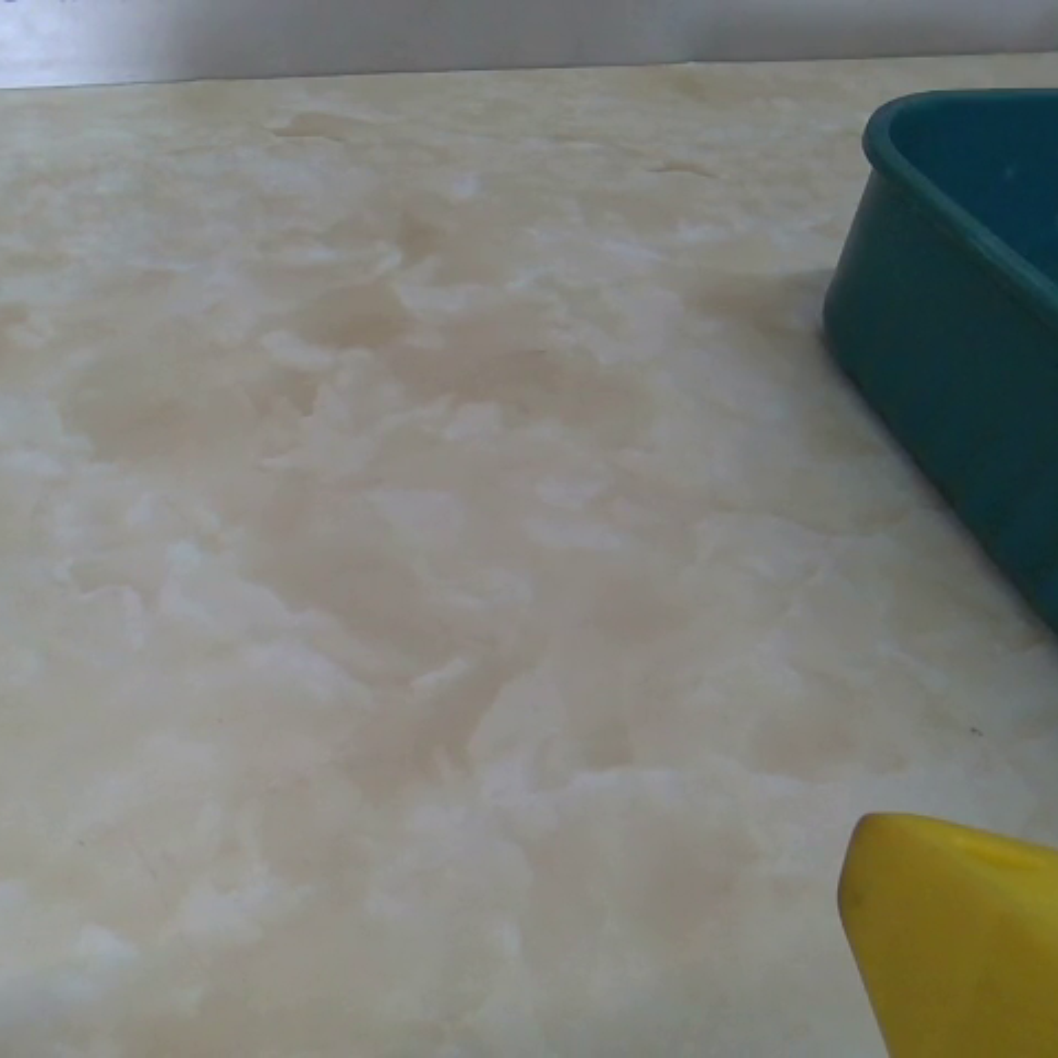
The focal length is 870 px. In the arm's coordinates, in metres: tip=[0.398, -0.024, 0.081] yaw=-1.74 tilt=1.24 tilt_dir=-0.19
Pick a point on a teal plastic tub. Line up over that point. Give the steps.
Teal plastic tub: pixel (975, 303)
Going straight down, the gripper lands at: (380, 1033)
Gap right in the image ≈ 0.133 m
Gap up in the image ≈ 0.140 m
Image right, in the arm's axes = (cos(yaw), sin(yaw)) = (cos(-1.74), sin(-1.74)) = (-0.168, -0.986)
Image up, in the arm's axes = (-sin(yaw), cos(yaw)) = (0.986, -0.168)
Move = gap right · image right + gap up · image up = 0.133 · (-0.168, -0.986) + 0.140 · (0.986, -0.168) = (0.116, -0.155) m
Goal = tip + move = (0.398, -0.024) + (0.116, -0.155) = (0.514, -0.179) m
Distance to move = √(0.116² + (-0.155)²) = 0.194 m
Lined up to begin with (within 0.02 m)? 0.194 ≥ 0.02, so no
